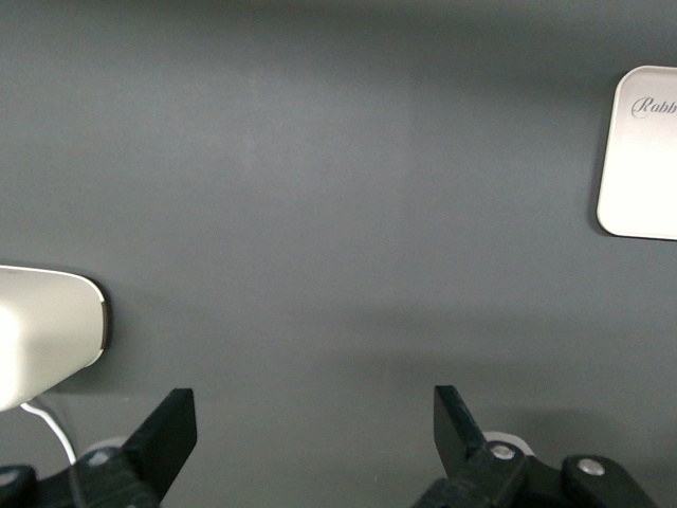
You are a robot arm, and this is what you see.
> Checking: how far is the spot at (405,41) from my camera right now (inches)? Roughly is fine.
The depth is 21 in.
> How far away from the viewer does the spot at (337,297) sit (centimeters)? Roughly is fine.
Around 58 cm.
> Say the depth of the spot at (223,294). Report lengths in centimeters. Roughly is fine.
58 cm, roughly.
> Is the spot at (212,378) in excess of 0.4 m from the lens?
yep
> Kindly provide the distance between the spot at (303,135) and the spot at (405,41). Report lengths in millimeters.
Roughly 181 mm in a straight line.
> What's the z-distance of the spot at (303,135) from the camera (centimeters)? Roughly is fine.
The camera is 55 cm from the spot at (303,135).
